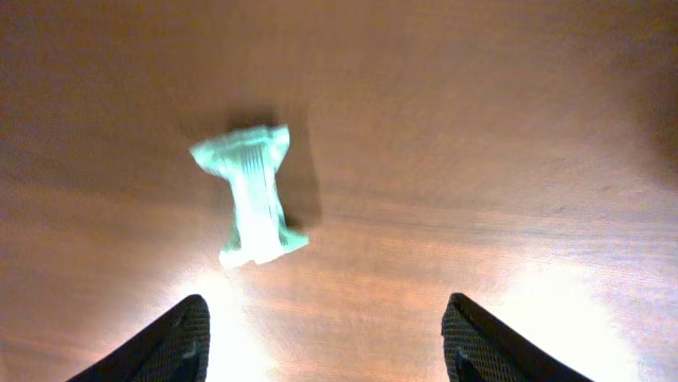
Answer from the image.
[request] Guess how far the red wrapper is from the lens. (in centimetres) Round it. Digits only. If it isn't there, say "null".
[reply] null
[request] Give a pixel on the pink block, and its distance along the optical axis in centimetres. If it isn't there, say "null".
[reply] null
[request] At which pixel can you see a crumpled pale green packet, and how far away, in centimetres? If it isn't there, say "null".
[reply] x=253, y=195, 28 cm
